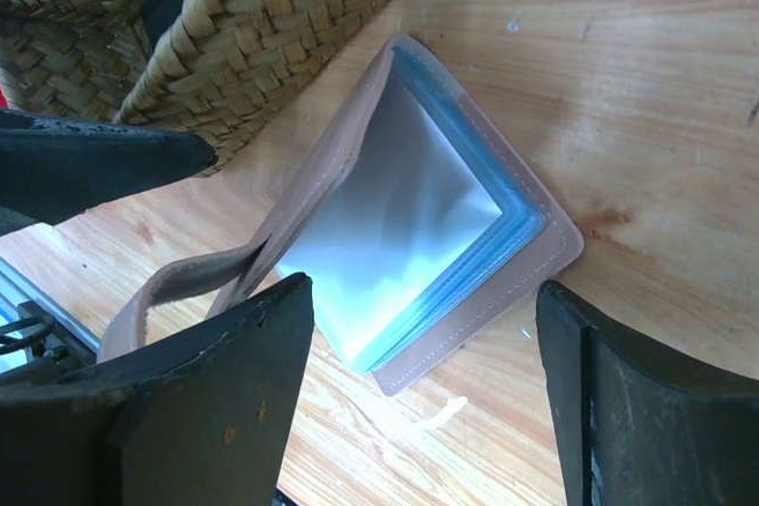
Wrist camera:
On the horizontal axis of the image, the gripper is positioned relative to the woven basket seen at (276, 4) on the right.
In this shot, the vertical image direction of the woven basket seen at (276, 4) with respect to the card holder seen at (418, 222) is up.
The horizontal direction the woven basket seen at (276, 4) must move in the image to reach the card holder seen at (418, 222) is right.
Measured against the card holder seen at (418, 222), the brown wallet seen at (232, 269) falls to the left in the image.
The vertical direction in the picture that takes the brown wallet seen at (232, 269) to the woven basket seen at (276, 4) is up.
